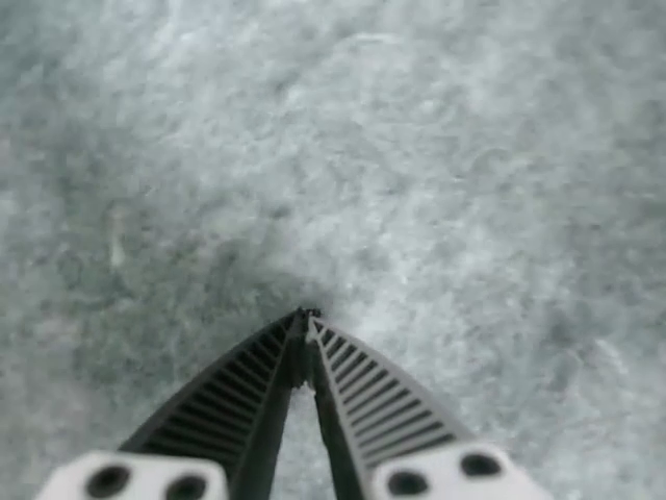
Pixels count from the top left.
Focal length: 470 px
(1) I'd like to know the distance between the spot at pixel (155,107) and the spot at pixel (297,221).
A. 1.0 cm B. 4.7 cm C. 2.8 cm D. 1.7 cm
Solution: B
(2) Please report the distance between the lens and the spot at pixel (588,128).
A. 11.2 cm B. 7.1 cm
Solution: A
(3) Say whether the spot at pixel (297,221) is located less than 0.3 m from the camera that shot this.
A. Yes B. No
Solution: A
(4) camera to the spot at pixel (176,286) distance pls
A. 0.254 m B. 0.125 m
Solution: B
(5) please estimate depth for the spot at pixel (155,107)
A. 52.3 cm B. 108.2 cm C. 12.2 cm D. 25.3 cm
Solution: C
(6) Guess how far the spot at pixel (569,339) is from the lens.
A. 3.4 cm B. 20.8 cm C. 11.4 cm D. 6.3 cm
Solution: C
